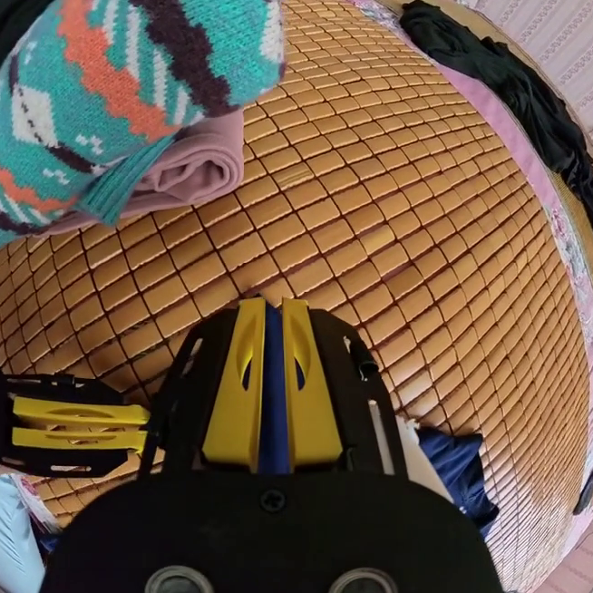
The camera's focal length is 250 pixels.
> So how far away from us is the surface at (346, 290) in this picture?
21.0 cm
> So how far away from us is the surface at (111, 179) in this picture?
13.2 cm
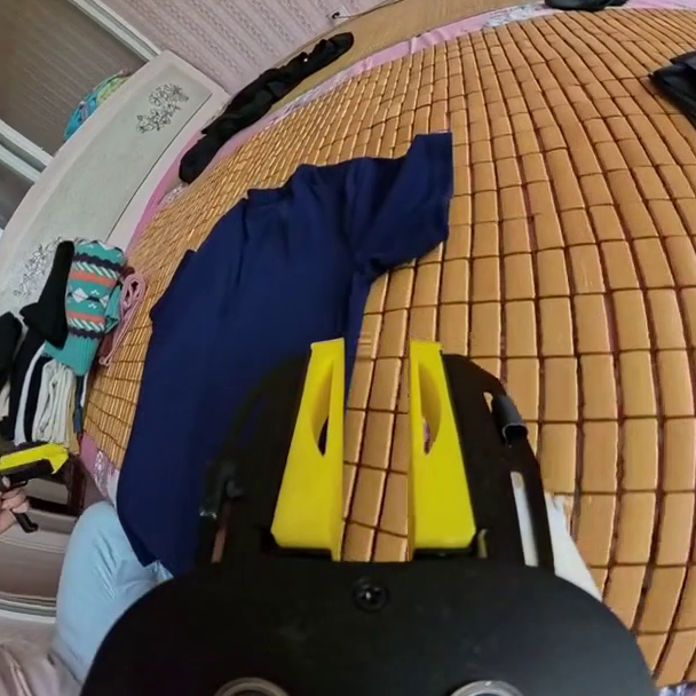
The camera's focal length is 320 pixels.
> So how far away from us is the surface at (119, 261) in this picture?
62.3 cm
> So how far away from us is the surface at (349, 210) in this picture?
31.3 cm
